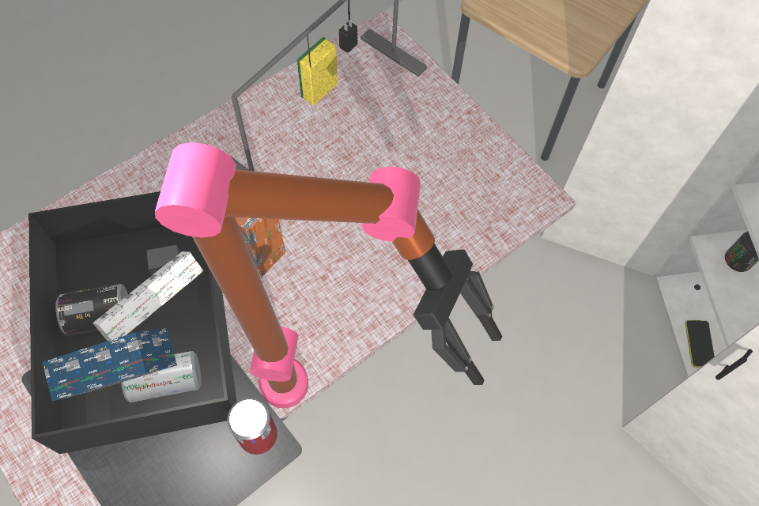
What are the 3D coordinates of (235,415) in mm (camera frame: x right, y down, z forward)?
(-224, 252, 1195)

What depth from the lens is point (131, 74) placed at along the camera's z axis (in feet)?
8.838

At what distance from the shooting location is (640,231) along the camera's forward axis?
220.8 cm

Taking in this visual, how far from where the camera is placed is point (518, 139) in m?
2.607

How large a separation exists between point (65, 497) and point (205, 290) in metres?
0.414

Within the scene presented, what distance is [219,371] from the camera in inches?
53.02

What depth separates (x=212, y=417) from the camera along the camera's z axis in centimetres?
127.4

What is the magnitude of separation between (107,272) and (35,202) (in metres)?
1.217

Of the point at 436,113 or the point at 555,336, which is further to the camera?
the point at 555,336

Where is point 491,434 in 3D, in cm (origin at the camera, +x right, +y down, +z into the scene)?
(31.6, 51.2, 217.0)

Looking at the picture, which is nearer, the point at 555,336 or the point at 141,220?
the point at 141,220

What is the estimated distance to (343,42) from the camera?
4.725 ft

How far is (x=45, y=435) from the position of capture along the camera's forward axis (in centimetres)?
117.8

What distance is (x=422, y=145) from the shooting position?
156.5 centimetres

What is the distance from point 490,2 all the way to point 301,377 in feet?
4.658

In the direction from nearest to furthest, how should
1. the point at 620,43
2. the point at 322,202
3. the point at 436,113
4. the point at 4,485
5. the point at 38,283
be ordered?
the point at 322,202 < the point at 38,283 < the point at 436,113 < the point at 4,485 < the point at 620,43

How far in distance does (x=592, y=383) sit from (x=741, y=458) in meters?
0.506
